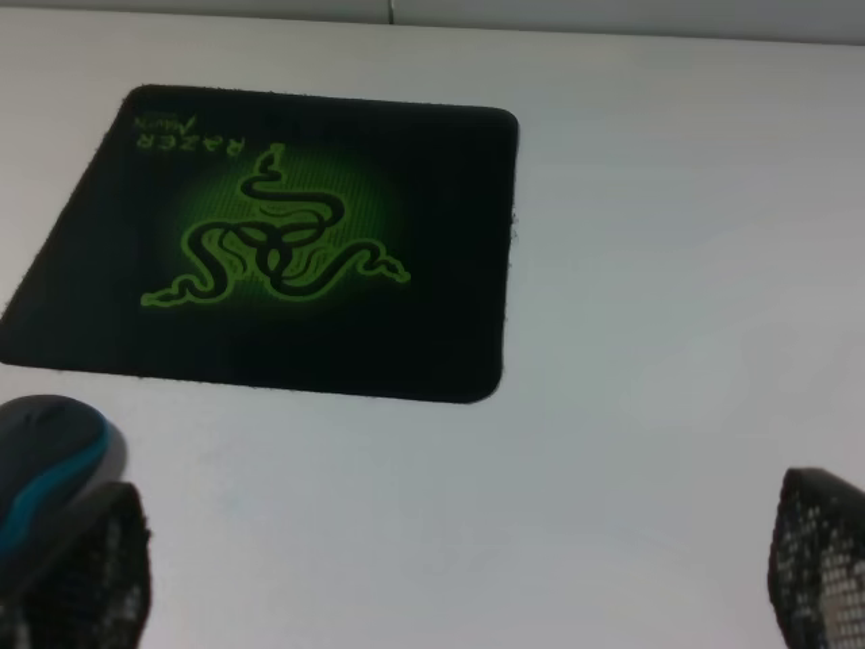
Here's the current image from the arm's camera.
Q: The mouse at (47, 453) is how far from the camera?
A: 14.8 in
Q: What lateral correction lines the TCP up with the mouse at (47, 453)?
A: 6.7 in to the left
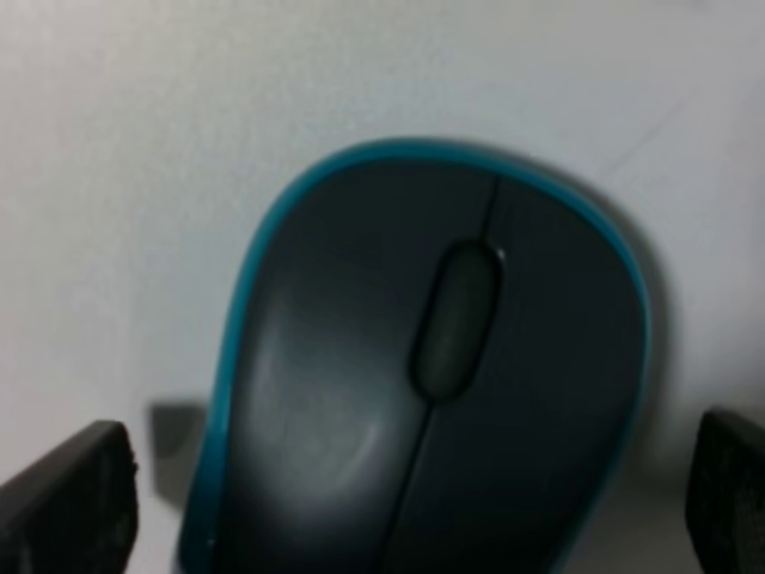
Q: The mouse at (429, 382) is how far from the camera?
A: 3.5 in
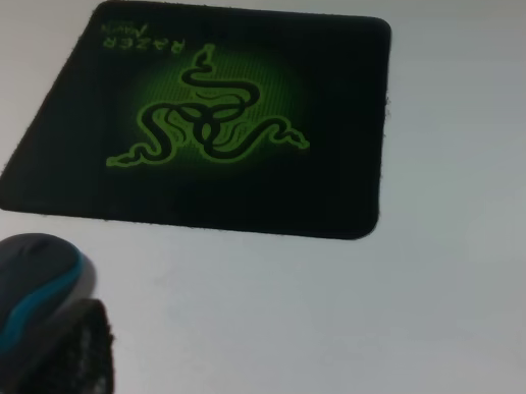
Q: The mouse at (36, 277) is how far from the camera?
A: 14.8 in
